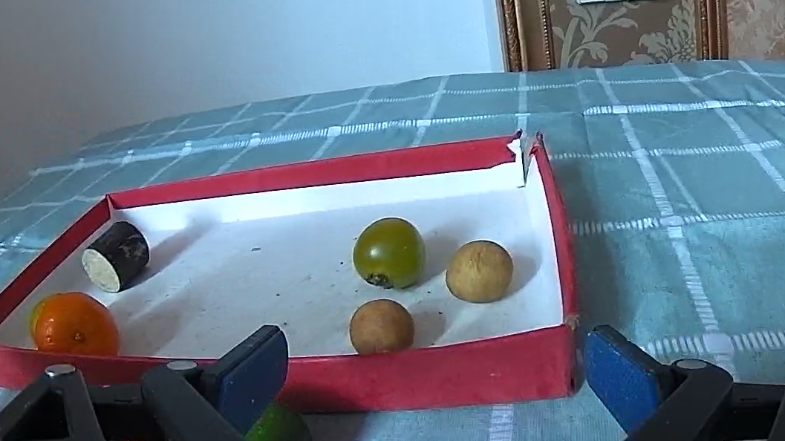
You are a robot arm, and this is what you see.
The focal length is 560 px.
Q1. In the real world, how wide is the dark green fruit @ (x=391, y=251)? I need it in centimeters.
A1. 3.4

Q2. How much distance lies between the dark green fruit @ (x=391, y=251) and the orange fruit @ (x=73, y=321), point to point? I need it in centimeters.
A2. 15.8

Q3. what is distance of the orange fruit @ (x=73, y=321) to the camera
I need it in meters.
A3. 0.213

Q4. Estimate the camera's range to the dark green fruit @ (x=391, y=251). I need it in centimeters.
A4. 26.2

